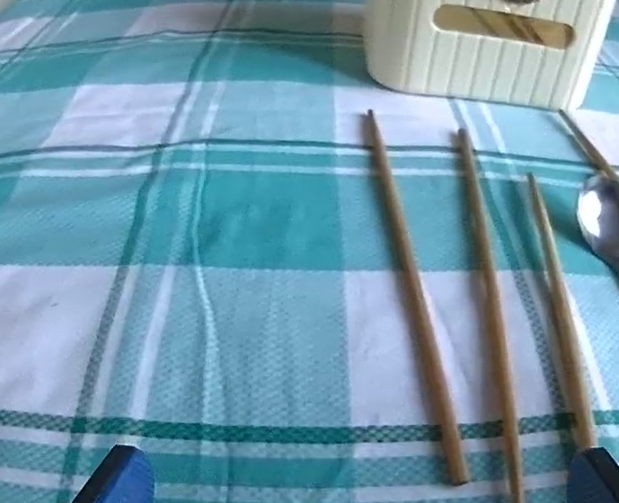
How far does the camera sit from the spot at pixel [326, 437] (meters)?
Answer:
0.181 m.
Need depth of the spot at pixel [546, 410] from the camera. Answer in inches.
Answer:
7.4 in.
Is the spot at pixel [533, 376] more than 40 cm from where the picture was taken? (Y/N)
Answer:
N.
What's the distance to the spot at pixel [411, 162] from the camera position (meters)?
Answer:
0.300 m.
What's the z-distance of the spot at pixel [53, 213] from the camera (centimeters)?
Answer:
26.1 cm.
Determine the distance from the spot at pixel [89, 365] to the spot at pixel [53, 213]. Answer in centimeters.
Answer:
10.0 cm.
